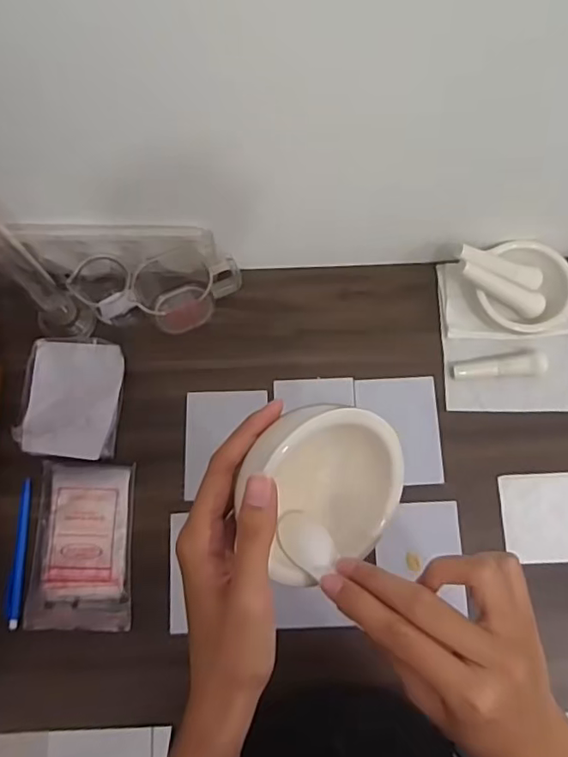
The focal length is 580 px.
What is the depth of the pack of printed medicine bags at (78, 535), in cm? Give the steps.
Opposite edges: (80, 463), (76, 629)
True size across the line of sight ~ 16.1 cm
Size in pixels = sqrt((80 - 76)**2 + (629 - 463)**2) = 166 px
Distance from the camera = focal length * true size / size in pixels = 580 * 16.1 / 166 = 56.3 cm
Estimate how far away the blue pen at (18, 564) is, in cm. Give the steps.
Opposite edges: (26, 480), (11, 630)
True size across the line of sight ~ 14.7 cm
Size in pixels = sqrt((26 - 11)**2 + (630 - 480)**2) = 151 px
Distance from the camera = focal length * true size / size in pixels = 580 * 14.7 / 151 = 56.5 cm
